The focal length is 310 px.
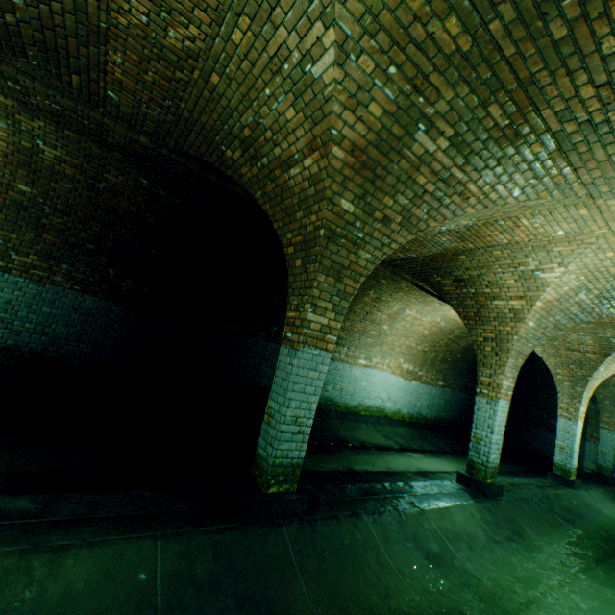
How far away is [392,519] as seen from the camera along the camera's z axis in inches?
161

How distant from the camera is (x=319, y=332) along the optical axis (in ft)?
12.0

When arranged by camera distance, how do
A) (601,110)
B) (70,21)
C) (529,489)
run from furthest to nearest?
(529,489), (70,21), (601,110)

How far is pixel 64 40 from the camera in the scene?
3186mm

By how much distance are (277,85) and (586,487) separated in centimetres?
1313

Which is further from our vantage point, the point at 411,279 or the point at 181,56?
the point at 411,279

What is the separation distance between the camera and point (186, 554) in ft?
8.42

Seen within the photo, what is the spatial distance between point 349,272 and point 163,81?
120 inches

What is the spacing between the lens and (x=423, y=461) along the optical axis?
30.9 feet

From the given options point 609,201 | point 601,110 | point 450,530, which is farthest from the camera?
point 450,530

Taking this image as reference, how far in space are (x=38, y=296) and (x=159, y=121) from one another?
439 cm

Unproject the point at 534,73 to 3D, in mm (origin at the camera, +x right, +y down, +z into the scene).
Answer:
(1741, -1792, 2355)

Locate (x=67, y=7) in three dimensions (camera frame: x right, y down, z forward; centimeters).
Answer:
(-220, -276, 283)

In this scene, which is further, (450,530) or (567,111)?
(450,530)

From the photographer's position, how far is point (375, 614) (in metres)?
2.78

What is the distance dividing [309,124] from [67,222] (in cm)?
569

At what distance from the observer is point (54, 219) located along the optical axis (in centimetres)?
598

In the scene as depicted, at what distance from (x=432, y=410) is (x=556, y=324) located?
819 centimetres

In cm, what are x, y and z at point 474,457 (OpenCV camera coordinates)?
(342, 309, 631)

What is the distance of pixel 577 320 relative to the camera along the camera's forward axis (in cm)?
646

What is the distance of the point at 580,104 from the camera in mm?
2494

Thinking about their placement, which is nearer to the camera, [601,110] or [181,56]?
[601,110]

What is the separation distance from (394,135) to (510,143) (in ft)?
3.94
